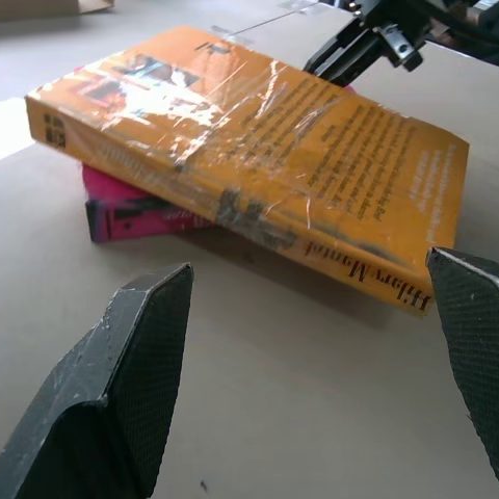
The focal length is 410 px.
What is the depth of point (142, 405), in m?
0.067
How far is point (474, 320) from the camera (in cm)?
7.9
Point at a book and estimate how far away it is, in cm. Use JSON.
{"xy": [346, 184], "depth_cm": 20.5}
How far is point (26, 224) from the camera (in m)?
0.201
